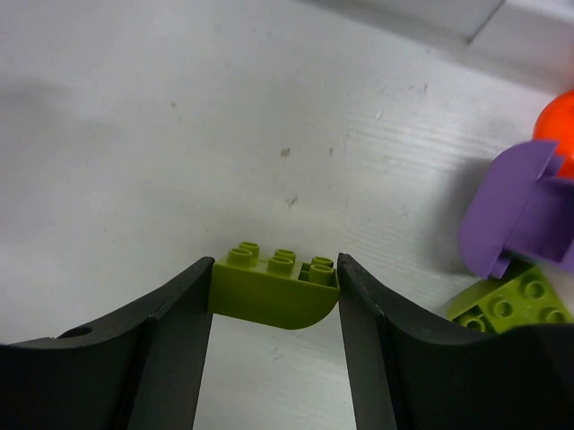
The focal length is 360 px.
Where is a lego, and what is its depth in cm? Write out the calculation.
Location: (278, 291)
Edge pixels: (211, 274), (337, 299)
Size in the image = √((337 - 211)² + (299 - 274)²) = 128 px
Real size ≈ 4.6 cm
Depth = focal length · real size / size in the image = 360 · 4.6 / 128 = 12.9 cm
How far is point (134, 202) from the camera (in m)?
0.21
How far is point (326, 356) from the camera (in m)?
0.20
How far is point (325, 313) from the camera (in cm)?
12.7
